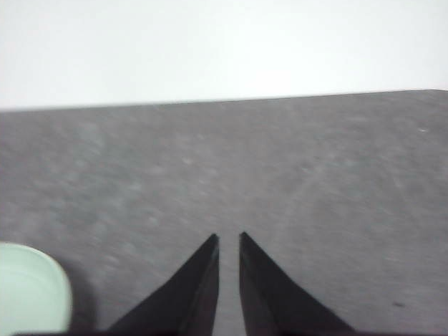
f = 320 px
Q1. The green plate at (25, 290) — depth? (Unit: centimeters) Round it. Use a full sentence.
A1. The range from the camera to the green plate at (25, 290) is 27 cm.

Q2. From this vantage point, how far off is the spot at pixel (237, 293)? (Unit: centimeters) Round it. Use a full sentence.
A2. The spot at pixel (237, 293) lies at roughly 27 cm from the camera.

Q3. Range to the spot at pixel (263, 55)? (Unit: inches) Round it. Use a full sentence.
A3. The spot at pixel (263, 55) has a depth from the camera of 26 in.

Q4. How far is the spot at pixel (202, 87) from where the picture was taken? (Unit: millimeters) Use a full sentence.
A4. In camera coordinates, the spot at pixel (202, 87) has a depth of 699 mm.

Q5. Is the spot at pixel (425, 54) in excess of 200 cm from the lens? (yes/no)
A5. No

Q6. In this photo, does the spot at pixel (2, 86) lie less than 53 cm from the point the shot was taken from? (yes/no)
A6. No

